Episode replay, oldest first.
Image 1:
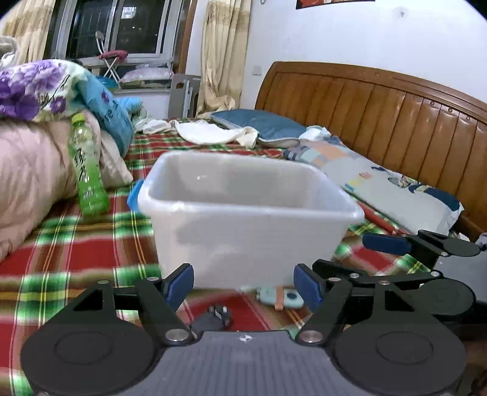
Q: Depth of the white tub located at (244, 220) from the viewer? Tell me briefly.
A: It's roughly 23.6 centimetres from the lens.
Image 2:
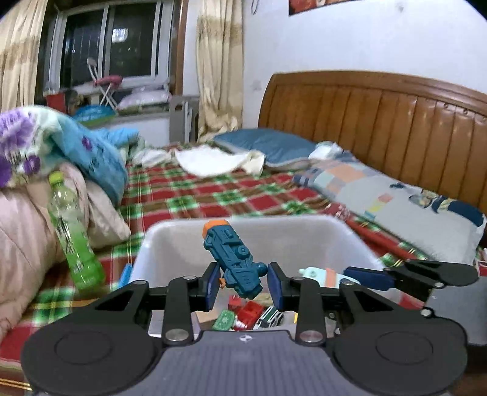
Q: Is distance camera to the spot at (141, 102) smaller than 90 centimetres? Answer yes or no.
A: No.
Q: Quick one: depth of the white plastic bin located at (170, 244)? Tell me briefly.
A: Around 29.6 centimetres.
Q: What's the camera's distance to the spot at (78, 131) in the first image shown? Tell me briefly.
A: Its depth is about 34.5 centimetres.
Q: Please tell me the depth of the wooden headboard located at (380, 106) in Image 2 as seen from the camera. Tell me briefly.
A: Its depth is about 82.1 centimetres.
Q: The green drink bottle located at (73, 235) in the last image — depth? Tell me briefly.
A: Estimated at 30.7 centimetres.
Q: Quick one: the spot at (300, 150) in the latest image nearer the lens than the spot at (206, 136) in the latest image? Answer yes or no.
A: Yes.
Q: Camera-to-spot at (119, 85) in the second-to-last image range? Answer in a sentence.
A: The spot at (119, 85) in the second-to-last image sits about 162.0 centimetres away.
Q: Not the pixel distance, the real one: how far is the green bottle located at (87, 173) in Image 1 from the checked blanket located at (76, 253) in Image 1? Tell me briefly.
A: ~15.6 centimetres
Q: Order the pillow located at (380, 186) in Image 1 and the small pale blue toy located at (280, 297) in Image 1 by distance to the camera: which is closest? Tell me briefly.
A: The small pale blue toy is closer.
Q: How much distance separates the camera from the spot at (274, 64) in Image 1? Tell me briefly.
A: 151.3 centimetres.
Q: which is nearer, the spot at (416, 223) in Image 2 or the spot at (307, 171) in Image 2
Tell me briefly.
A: The spot at (416, 223) in Image 2, I think.
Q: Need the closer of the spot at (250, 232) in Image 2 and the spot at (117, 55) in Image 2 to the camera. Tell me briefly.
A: That would be the spot at (250, 232) in Image 2.
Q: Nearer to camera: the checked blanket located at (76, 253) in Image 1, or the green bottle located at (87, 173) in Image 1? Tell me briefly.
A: Looks like the checked blanket.
